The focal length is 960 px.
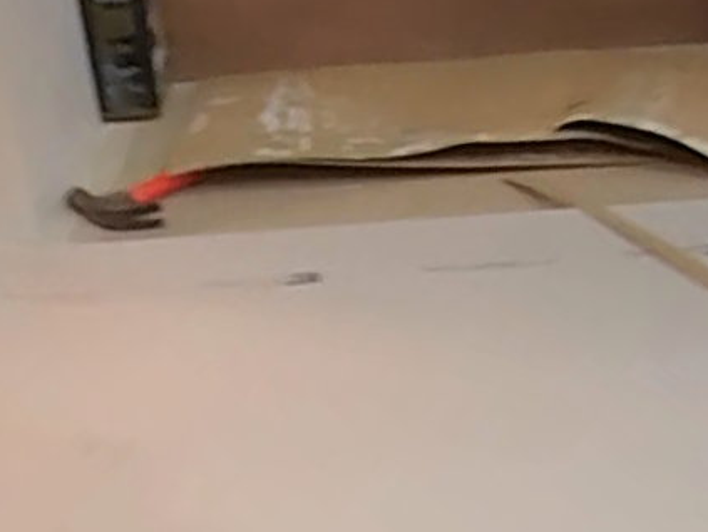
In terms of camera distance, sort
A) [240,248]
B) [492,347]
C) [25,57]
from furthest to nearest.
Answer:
1. [25,57]
2. [240,248]
3. [492,347]

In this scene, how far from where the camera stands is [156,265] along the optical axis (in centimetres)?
105.3

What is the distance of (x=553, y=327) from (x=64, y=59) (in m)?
0.740

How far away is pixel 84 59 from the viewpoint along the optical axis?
130.3 cm

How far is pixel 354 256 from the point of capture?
1049 millimetres

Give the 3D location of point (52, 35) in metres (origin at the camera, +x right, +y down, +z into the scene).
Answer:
(-0.399, -0.305, 1.259)

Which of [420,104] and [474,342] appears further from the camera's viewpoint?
[420,104]

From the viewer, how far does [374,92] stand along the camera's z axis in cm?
134.4

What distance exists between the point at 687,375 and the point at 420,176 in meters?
0.396

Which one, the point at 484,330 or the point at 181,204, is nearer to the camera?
the point at 484,330

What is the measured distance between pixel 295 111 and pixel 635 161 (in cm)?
46.3

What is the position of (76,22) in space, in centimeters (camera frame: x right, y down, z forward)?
(-37.7, -33.0, 128.7)

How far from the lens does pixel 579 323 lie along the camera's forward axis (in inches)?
38.62

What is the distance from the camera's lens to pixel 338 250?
3.478 ft

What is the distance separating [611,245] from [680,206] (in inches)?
4.68

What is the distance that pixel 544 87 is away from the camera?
146.5 centimetres

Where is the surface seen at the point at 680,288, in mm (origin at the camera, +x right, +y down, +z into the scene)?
(320, 22, 944)

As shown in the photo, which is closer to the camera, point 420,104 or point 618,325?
point 618,325

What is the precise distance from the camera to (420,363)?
3.074 ft

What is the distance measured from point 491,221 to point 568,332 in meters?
0.144

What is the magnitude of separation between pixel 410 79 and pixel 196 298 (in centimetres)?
59.0

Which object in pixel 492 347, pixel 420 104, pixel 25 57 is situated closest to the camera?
pixel 492 347

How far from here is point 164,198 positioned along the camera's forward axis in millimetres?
1101
